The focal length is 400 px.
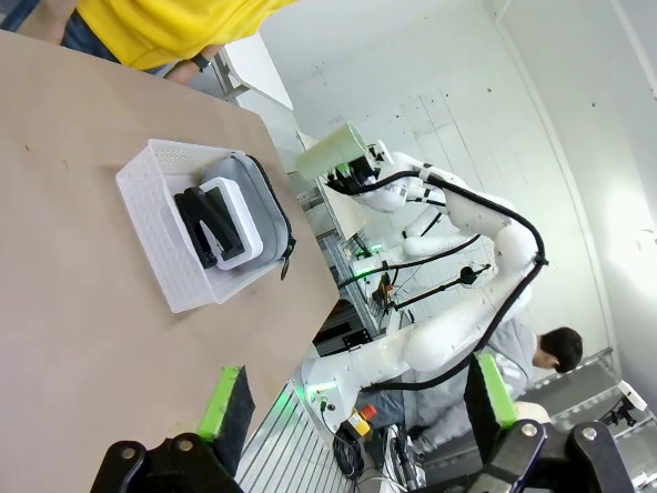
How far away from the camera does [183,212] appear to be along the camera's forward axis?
0.570 metres

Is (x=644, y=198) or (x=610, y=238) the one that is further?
(x=610, y=238)

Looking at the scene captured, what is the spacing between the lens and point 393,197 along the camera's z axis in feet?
3.560

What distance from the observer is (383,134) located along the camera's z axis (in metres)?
3.426

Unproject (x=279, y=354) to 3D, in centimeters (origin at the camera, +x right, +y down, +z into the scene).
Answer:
(-8.7, 19.2, 69.3)

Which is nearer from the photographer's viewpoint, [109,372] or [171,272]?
[109,372]

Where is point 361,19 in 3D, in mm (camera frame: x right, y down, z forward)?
(263, -1816, 2868)

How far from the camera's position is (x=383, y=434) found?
120.0 cm

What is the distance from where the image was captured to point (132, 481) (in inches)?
3.21

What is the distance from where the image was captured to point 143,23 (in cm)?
55.2

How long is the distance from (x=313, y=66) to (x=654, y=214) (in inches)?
120.95

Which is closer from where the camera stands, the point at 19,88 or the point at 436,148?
the point at 19,88

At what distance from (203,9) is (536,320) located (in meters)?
3.672

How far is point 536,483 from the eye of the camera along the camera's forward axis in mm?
83

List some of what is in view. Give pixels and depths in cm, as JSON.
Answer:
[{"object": "basket", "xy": [155, 225], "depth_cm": 45.5}]

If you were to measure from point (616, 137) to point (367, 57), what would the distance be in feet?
7.160

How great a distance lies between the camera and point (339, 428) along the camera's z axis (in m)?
1.078

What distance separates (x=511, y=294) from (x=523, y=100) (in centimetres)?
287.6
